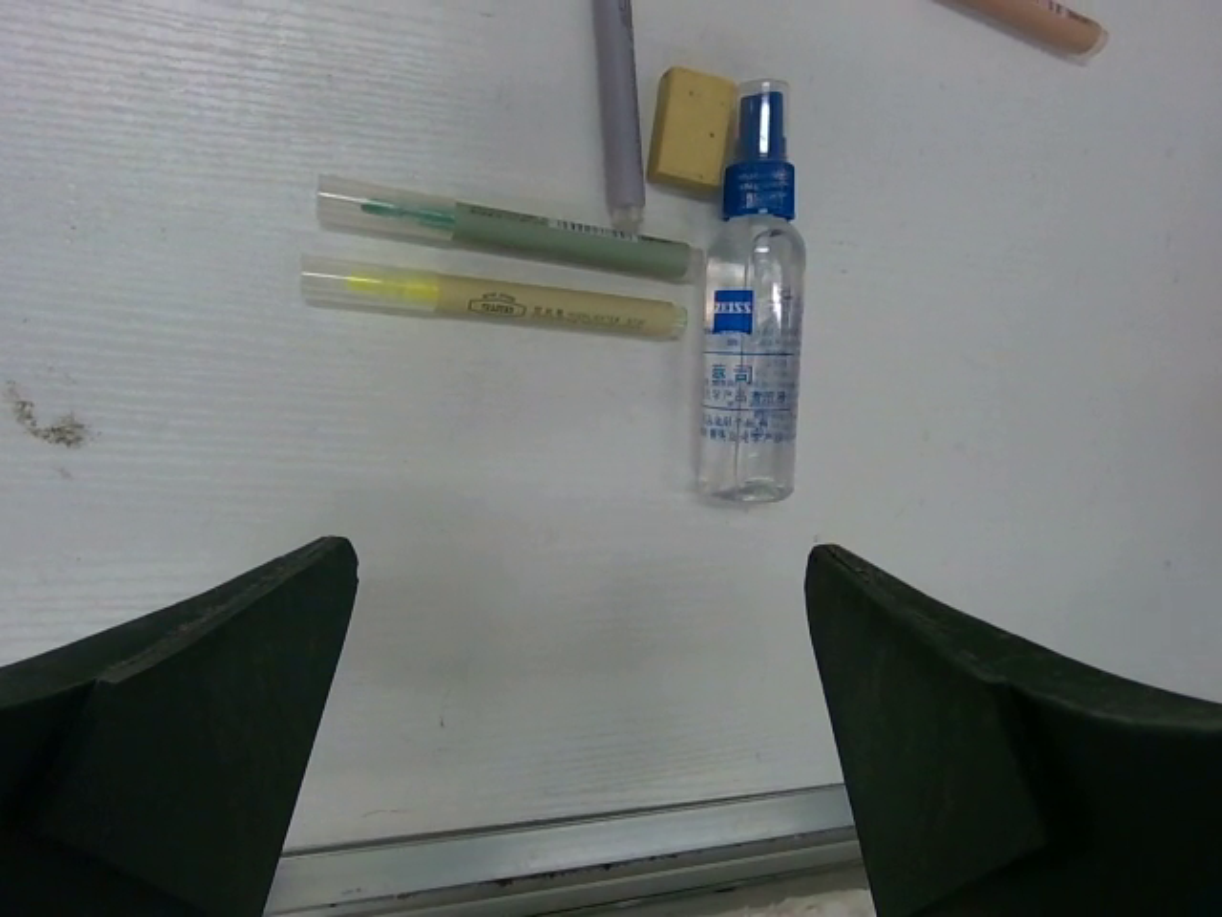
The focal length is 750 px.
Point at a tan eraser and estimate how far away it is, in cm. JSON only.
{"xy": [694, 119], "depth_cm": 23.0}
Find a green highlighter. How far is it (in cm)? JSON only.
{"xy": [350, 205], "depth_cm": 21.3}
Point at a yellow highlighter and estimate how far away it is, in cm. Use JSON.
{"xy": [333, 285], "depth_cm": 21.5}
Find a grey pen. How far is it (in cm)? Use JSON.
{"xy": [608, 29], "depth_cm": 22.3}
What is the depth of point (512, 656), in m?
0.256
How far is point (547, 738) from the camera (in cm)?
26.5
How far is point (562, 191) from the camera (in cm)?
23.3
